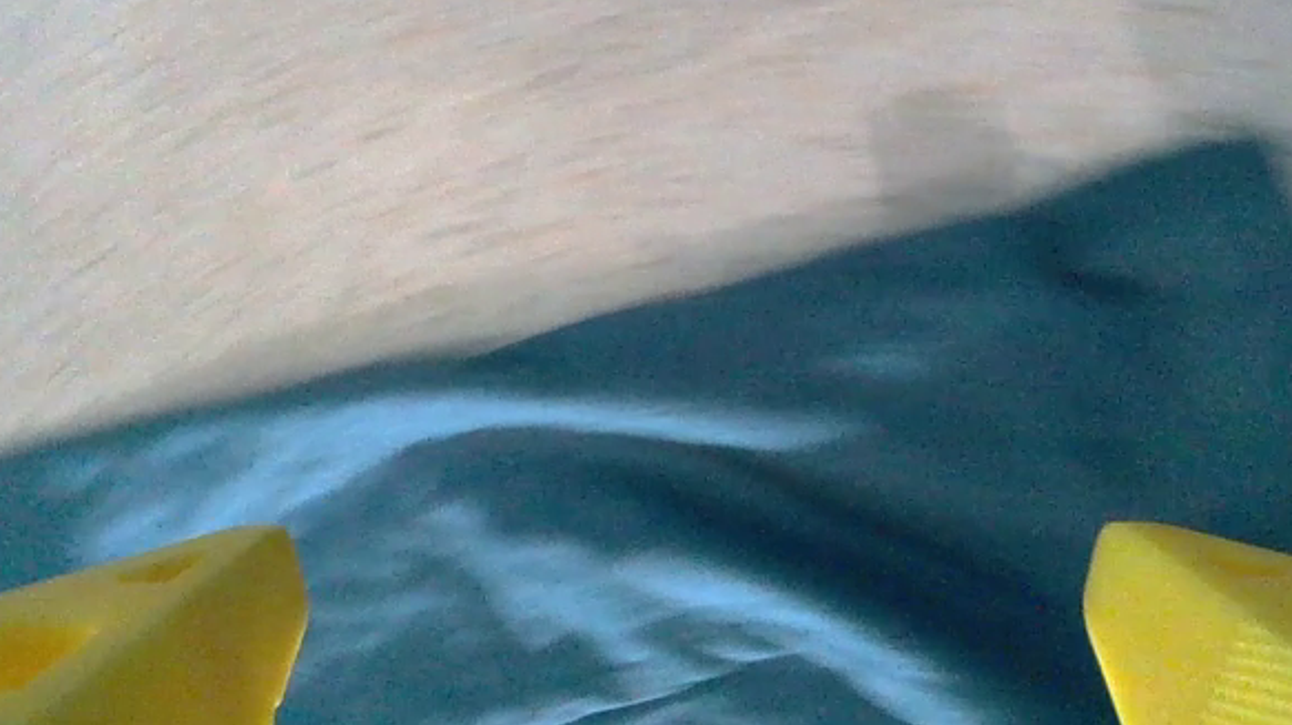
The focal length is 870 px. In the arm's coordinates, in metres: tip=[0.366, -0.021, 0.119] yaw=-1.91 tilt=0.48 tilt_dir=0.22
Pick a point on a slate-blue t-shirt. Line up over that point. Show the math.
Slate-blue t-shirt: at (898, 437)
Spot straight below the gripper: (815, 372)
Offset right in the image ≈ 0.018 m
Offset up in the image ≈ -0.014 m
Image right, in the arm's axes = (cos(yaw), sin(yaw)) = (cos(-1.91), sin(-1.91)) = (-0.333, -0.943)
Image up, in the arm's axes = (-sin(yaw), cos(yaw)) = (0.943, -0.333)
Move = offset right × image right + offset up × image up = 0.018 × (-0.333, -0.943) + (-0.014) × (0.943, -0.333) = (-0.019, -0.012) m
Goal = tip + move = (0.366, -0.021) + (-0.019, -0.012) = (0.347, -0.033) m
Distance to move = √((-0.019)² + (-0.012)²) = 0.022 m
Lined up before moving (within 0.02 m)? 0.022 ≥ 0.02, so no
